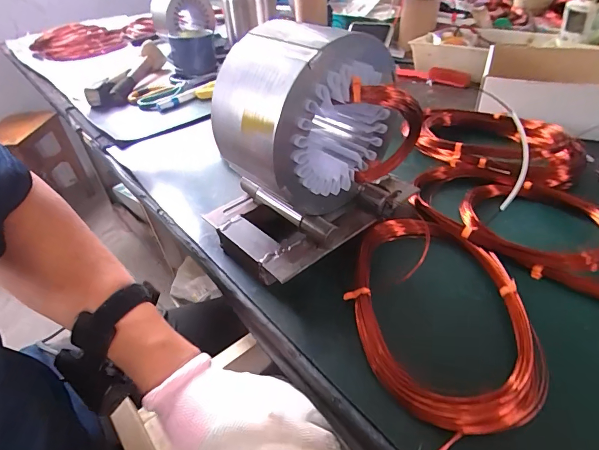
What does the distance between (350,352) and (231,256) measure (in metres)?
0.156

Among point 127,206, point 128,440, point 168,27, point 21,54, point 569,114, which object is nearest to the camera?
point 128,440

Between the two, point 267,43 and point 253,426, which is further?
point 267,43

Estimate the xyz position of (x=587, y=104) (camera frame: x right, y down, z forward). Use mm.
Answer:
(408, -171, 532)

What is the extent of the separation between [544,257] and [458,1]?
0.855 meters

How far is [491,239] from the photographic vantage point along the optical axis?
37.1 cm

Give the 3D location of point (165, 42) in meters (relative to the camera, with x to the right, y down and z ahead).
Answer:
(-0.402, -0.547, 1.129)

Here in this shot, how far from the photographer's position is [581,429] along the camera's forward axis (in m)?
0.248

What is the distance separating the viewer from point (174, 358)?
0.987 feet

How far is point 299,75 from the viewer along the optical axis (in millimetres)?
272

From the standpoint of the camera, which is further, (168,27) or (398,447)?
(168,27)

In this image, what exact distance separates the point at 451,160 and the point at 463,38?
0.461 metres

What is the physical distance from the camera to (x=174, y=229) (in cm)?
44.8

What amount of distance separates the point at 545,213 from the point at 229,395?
38.5 cm

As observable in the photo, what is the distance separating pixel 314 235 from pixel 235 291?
0.093 metres

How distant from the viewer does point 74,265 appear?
322mm

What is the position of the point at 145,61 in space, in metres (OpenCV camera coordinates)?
(-0.378, -0.402, 0.920)

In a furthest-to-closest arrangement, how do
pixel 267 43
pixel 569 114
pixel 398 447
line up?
pixel 569 114 → pixel 267 43 → pixel 398 447

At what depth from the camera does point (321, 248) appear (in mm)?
348

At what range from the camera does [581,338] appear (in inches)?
11.69

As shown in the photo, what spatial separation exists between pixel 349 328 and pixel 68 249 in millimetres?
252

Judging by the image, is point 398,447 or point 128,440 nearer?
point 398,447

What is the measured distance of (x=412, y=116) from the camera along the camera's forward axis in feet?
1.094
